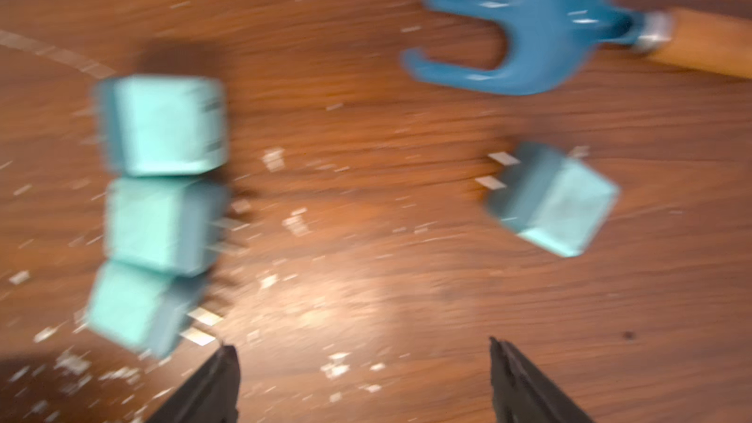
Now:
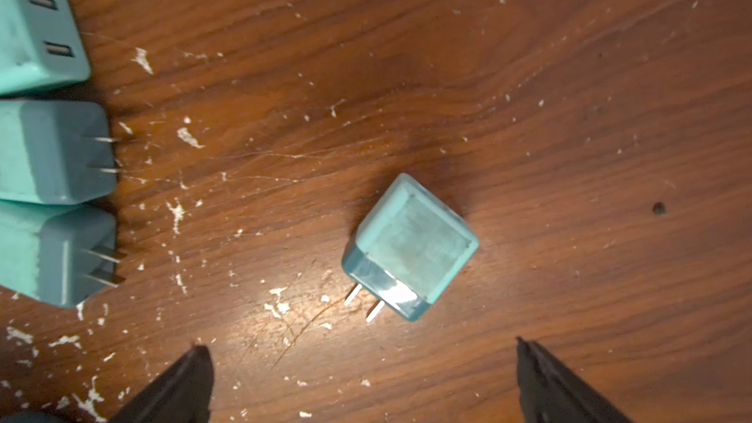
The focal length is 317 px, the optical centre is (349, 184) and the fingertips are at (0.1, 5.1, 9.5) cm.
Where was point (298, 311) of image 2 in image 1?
[350, 375]
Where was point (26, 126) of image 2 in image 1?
[177, 208]
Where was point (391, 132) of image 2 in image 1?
[460, 253]
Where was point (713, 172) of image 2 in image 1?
[666, 318]
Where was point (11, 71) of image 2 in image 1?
[175, 163]
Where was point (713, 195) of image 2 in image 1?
[664, 332]
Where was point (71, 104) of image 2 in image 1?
[214, 192]
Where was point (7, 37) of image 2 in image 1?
[182, 140]
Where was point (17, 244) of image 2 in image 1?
[131, 302]
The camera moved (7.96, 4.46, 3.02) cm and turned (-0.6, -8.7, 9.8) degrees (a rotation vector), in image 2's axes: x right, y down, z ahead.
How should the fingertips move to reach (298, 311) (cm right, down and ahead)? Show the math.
Same point in image 1: (350, 375)
Lens distortion: small
Corrected for the turn = (350, 375) rotated by (0.6, 8.7, -9.8) degrees = (431, 367)
Shift in x = 431 - 298 = 133 px
Pixels from centre = 431 - 349 = 82 px
Depth = (focal length * move right - pixels from centre * move ahead) / shift = (317 * 7.96 - 82 * 3.02) / 133 = (2523.32 - 247.64) / 133 = 2275.68 / 133 = 17.1 cm
Right of the camera: about -2.8 cm
Down from the camera: about 6.4 cm
From the fingertips = (right, down, depth) - fingertips = (-2.8, 6.4, 17.1) - (0.1, 5.1, 9.5) = (-2.9, 1.3, 7.6) cm
Between the fingers? no
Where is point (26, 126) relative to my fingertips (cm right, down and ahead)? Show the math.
Same point in image 1: (177, 208)
Lens distortion: small
Corrected for the turn = (177, 208) rotated by (0.6, 8.7, -9.8) degrees = (241, 226)
Shift in x = 241 - 26 = 215 px
Pixels from centre = 241 - 349 = -108 px
Depth = (focal length * move right - pixels from centre * move ahead) / shift = (317 * 7.96 - (-108) * 3.02) / 215 = (2523.32 - (-326.16)) / 215 = 2849.48 / 215 = 13.3 cm
Right of the camera = (x - centre x) * depth / focal length = (26 - 349) * 13.3 / 317 = -13.6 cm
Down from the camera = (y - centre y) * depth / focal length = (126 - 184) * 13.3 / 317 = -2.4 cm
From the fingertips = (right, down, depth) - fingertips = (-13.6, -2.4, 13.3) - (0.1, 5.1, 9.5) = (-13.7, -7.5, 3.8) cm
Between the fingers? no
